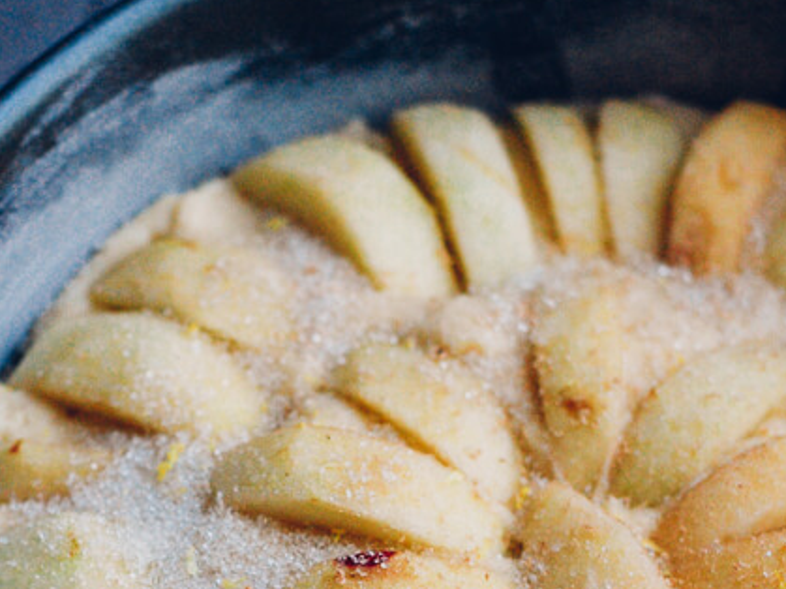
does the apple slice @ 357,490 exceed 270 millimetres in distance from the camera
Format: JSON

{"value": true}

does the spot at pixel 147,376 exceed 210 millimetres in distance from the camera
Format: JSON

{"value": true}

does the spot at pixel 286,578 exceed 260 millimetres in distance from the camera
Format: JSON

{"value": true}

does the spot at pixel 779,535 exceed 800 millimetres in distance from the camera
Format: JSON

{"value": false}

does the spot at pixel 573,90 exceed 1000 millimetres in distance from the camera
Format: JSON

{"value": false}

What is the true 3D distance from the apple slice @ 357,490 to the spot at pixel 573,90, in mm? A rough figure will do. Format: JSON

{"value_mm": 150}

